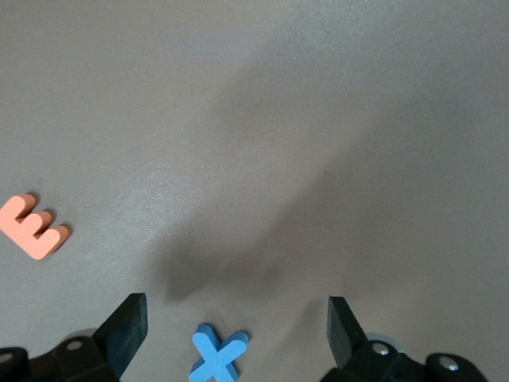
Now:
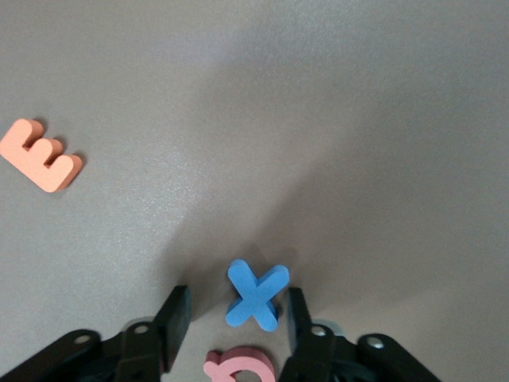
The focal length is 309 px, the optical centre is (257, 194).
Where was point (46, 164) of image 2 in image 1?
[36, 235]
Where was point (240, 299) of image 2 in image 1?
[203, 361]
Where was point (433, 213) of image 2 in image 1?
[378, 293]
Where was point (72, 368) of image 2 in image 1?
on the gripper
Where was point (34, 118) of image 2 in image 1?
[28, 191]
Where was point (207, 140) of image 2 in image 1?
[180, 220]
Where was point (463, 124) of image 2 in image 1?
[406, 218]
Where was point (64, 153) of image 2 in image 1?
[52, 226]
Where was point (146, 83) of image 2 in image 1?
[129, 168]
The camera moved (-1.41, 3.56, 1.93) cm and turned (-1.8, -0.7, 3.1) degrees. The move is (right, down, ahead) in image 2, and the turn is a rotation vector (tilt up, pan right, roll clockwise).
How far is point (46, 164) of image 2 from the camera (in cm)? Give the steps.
Same point in image 1: (36, 235)
Lens distortion: small
Corrected for the turn = (36, 235) rotated by (1.8, 0.7, -3.1) degrees = (45, 236)
Disparity in y = 236 − 164 = 72 px
Pixels from centre = 236 − 194 = 42 px
Depth = (focal length × move down − pixels from centre × move ahead) ÷ disparity = (309 × 3.56 − 42 × 1.93) ÷ 72 = (1100.04 − 81.06) ÷ 72 = 1018.98 ÷ 72 = 14.2 cm
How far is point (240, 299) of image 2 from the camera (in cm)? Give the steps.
Same point in image 1: (203, 361)
Lens distortion: small
Corrected for the turn = (203, 361) rotated by (1.8, 0.7, -3.1) degrees = (216, 351)
Disparity in y = 351 − 299 = 52 px
Pixels from centre = 351 − 194 = 157 px
Depth = (focal length × move down − pixels from centre × move ahead) ÷ disparity = (309 × 3.56 − 157 × 1.93) ÷ 52 = (1100.04 − 303.01) ÷ 52 = 797.03 ÷ 52 = 15.3 cm
